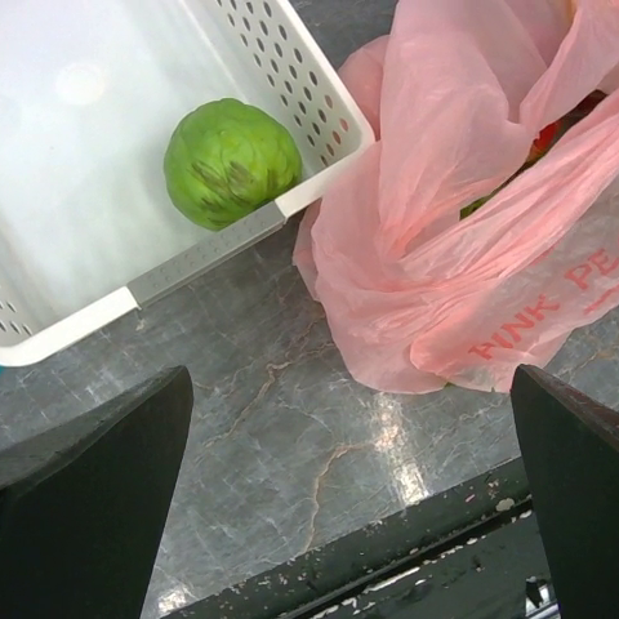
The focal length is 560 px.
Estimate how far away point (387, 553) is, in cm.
34.7
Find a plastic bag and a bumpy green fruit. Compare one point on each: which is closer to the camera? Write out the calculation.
Plastic bag: pixel (457, 297), depth ≈ 23.8 cm
Bumpy green fruit: pixel (234, 164), depth ≈ 27.7 cm
Depths: 23.8 < 27.7
Closer to the camera: plastic bag
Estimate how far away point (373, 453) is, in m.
0.349
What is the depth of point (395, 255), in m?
0.246
